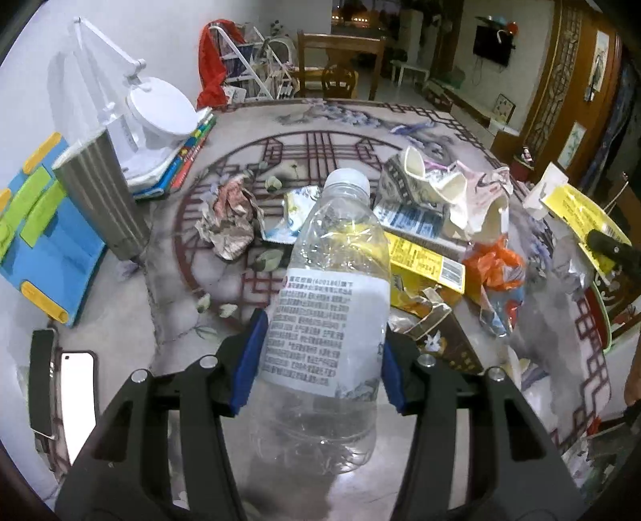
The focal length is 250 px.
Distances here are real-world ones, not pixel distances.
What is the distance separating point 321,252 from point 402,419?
0.172m

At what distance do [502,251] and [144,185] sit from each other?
0.484 meters

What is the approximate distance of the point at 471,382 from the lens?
2.51 inches

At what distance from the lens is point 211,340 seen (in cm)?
21.0

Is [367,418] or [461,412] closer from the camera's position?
[367,418]

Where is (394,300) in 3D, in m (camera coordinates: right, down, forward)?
(0.074, 0.047, 0.227)

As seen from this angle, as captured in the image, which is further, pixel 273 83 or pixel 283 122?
pixel 273 83

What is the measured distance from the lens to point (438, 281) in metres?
0.187

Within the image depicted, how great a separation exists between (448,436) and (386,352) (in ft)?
0.155

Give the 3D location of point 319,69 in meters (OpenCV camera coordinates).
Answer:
(0.004, -1.314, 1.432)

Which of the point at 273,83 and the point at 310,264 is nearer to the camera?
the point at 310,264

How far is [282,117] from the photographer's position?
0.518m

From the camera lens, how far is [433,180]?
0.677 feet

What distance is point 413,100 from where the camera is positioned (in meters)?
2.938

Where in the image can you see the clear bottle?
(333,305)

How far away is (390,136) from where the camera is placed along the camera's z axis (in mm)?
474

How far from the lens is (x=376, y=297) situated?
10.0 cm

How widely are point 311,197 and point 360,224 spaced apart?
170 mm
